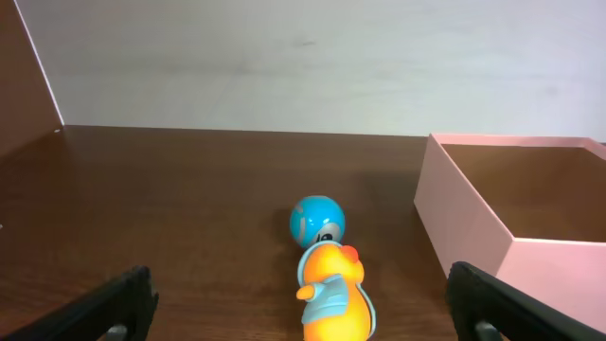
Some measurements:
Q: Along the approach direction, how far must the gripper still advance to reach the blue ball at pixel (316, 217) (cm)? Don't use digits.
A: Nineteen centimetres.
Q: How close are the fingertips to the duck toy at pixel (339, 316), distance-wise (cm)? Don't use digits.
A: Fifteen centimetres.
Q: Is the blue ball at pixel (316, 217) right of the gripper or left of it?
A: Right.
